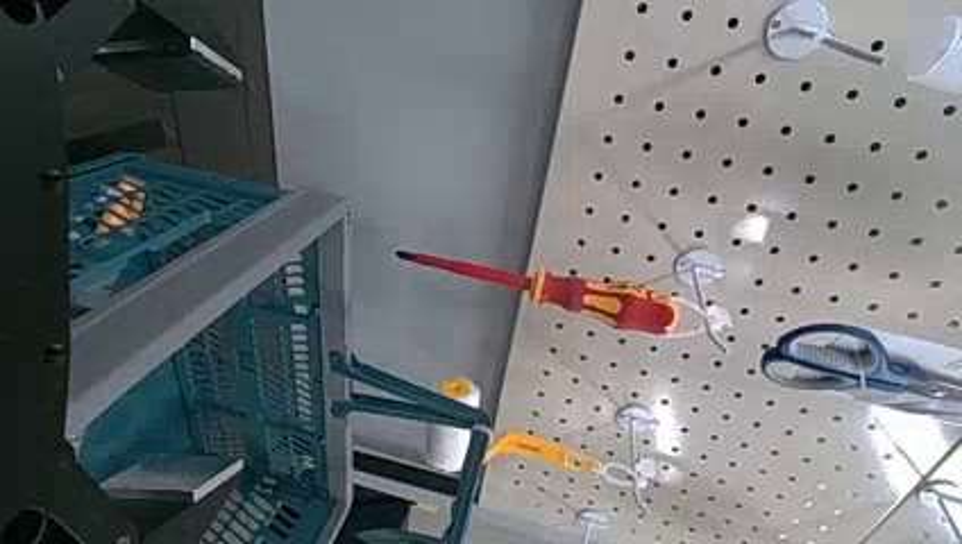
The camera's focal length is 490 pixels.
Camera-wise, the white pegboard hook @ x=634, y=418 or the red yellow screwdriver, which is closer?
The red yellow screwdriver.
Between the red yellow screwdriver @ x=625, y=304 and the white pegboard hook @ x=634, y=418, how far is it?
202 mm.
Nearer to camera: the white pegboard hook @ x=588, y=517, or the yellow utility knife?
The yellow utility knife.
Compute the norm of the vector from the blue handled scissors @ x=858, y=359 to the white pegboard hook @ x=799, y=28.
213 mm.
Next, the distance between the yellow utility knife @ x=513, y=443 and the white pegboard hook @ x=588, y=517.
210 mm.
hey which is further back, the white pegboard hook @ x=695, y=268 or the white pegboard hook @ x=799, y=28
The white pegboard hook @ x=695, y=268.
